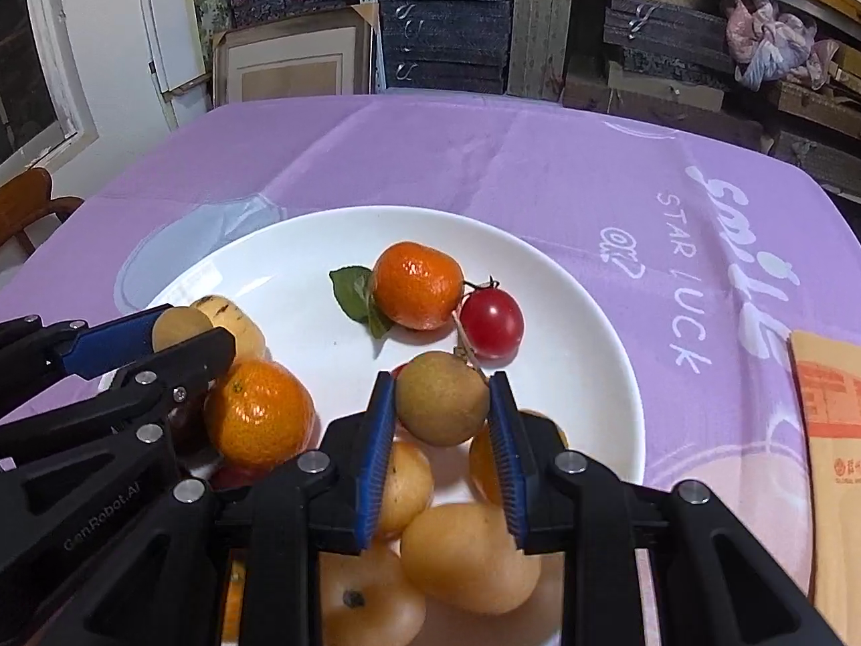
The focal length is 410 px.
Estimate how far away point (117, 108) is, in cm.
92.6
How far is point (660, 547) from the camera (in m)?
0.06
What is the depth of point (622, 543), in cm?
5.3
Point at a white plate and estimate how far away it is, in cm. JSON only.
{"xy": [570, 369], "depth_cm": 17.8}
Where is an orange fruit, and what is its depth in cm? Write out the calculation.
Pixel: (418, 285)
Edges: (372, 272), (460, 301)
Apparent size = sqrt((460 - 372)^2 + (301 - 272)^2) = 93 px
Physical size: about 4.4 cm
Depth = focal length * physical size / apparent size = 410 * 4.4 / 93 = 19.4 cm
